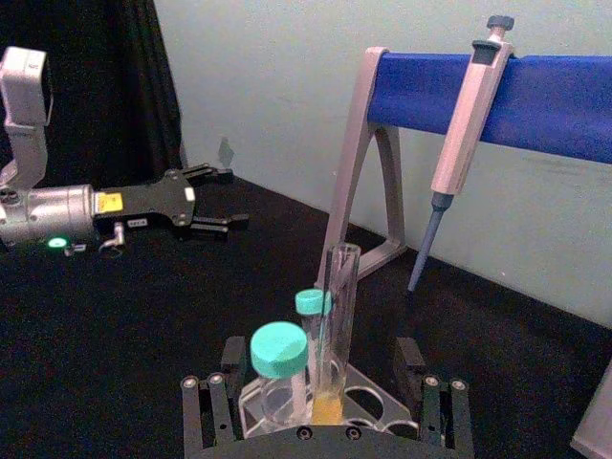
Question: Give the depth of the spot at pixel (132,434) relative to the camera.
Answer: about 30.3 cm

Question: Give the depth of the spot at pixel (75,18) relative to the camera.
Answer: about 80.2 cm

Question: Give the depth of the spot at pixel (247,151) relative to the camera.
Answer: about 79.9 cm

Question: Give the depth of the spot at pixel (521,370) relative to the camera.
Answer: about 35.1 cm

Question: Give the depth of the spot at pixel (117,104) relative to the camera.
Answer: about 91.0 cm

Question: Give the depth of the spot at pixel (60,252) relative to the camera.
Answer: about 57.1 cm

